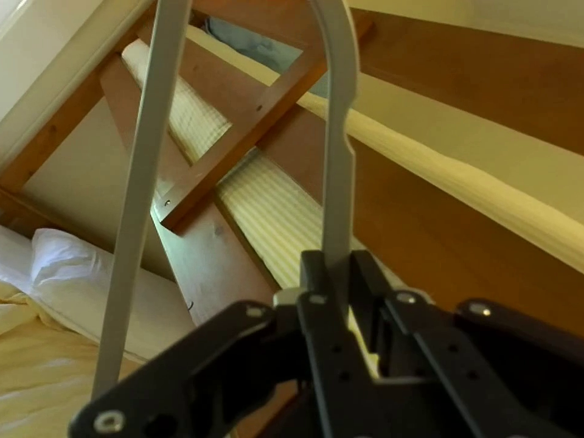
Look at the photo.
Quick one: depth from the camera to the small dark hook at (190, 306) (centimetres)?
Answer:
It's 46.7 centimetres away.
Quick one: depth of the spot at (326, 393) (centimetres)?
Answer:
It's 8.3 centimetres away.
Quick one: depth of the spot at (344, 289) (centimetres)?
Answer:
It's 16.3 centimetres away.
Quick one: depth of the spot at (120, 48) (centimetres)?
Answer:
It's 141.8 centimetres away.
